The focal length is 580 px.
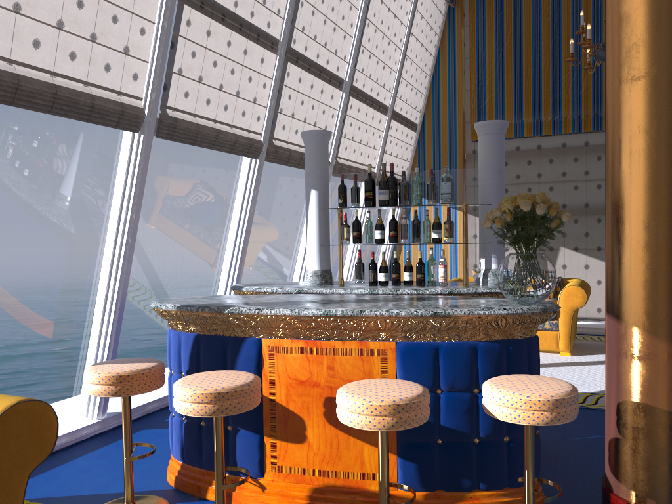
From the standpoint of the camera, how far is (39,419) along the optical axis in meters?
2.16

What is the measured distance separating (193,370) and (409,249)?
175cm

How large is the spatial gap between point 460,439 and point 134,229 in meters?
2.69

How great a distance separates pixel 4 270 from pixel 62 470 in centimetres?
2071

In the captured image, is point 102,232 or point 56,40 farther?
point 102,232

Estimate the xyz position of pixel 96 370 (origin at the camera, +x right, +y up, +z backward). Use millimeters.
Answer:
(-1234, -550, -2854)

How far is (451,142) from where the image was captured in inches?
364

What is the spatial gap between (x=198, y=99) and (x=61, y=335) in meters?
21.6

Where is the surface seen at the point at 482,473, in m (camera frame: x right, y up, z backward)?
(0.65, -1.05, -2.85)

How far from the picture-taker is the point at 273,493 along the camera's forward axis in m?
3.01

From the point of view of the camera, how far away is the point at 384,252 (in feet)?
13.4

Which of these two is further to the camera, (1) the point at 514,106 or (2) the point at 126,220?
(1) the point at 514,106

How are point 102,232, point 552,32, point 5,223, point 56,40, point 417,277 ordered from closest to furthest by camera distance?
point 56,40 → point 417,277 → point 552,32 → point 5,223 → point 102,232

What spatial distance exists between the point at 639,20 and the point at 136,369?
2849mm

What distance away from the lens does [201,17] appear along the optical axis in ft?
14.1

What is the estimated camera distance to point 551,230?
9.50 ft

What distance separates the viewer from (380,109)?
7.81 m

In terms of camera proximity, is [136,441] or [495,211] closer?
[495,211]

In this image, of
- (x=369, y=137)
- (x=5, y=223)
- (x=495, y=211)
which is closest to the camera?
(x=495, y=211)

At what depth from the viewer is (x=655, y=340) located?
2.60m

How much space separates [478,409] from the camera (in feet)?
9.33

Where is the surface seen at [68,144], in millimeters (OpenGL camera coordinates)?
(-11047, 4478, -22966)

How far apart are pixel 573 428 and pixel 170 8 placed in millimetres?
4103
